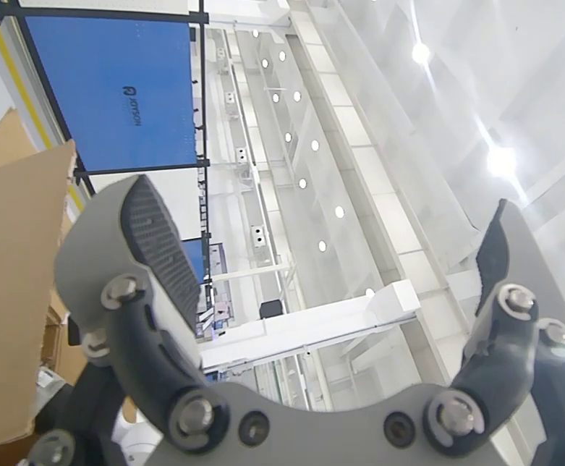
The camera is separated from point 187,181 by 11.3 feet.
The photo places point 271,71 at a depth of 28.1 feet.
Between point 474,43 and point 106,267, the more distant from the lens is point 474,43.
